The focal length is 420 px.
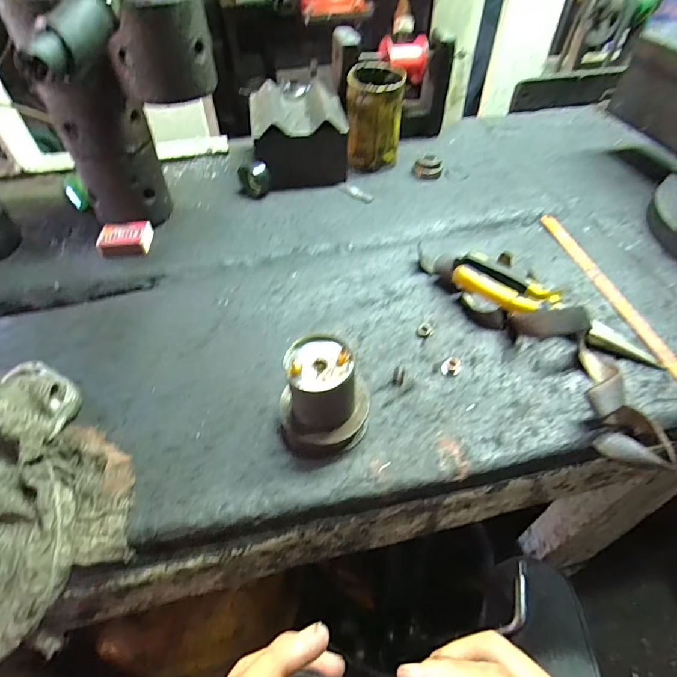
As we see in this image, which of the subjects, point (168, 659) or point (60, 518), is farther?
point (168, 659)

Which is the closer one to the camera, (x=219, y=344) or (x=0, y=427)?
(x=0, y=427)

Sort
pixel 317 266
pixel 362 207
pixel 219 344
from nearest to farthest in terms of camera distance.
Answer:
pixel 219 344 < pixel 317 266 < pixel 362 207

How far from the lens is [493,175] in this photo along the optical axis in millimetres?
604

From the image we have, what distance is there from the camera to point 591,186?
0.590 metres

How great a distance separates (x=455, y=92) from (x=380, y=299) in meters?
0.960

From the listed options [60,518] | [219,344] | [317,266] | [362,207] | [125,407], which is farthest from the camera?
[362,207]

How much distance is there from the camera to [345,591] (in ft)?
2.290

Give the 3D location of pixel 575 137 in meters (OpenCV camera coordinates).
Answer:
(0.393, -0.334, 0.698)

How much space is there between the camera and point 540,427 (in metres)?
0.345

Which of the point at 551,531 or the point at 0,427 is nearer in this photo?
the point at 0,427

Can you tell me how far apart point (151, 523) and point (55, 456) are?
0.346 feet

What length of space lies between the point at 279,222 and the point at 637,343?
1.332 ft

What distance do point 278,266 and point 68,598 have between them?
1.132ft

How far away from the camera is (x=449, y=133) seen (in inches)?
27.36

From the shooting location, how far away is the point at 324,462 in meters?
0.334

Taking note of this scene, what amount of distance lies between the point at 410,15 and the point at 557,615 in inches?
47.40

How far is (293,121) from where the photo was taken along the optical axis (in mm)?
535

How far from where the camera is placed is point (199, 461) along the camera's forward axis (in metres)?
0.336

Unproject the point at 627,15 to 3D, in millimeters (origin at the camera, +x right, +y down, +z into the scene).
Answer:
(562, -628, 818)

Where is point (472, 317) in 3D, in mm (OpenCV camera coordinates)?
(137, -21, 430)

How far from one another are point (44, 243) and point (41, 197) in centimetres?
9.7

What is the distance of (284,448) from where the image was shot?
0.343m
